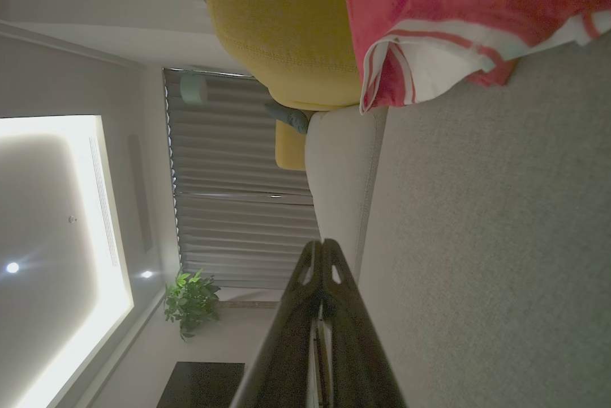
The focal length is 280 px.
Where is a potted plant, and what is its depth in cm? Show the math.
Location: (190, 300)
Edges: (190, 337), (193, 274)
Size in the image = √((193 - 190)² + (337 - 274)²) = 63 px
Physical size ≈ 76.7 cm
Distance from the camera = focal length × physical size / size in the image = 280 × 76.7 / 63 = 340.9 cm
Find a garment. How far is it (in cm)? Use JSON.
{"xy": [437, 39], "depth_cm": 14.0}
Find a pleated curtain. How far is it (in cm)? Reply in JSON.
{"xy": [240, 187], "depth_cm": 382.2}
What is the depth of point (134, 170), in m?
3.370
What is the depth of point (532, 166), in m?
0.140
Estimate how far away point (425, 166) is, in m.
0.245
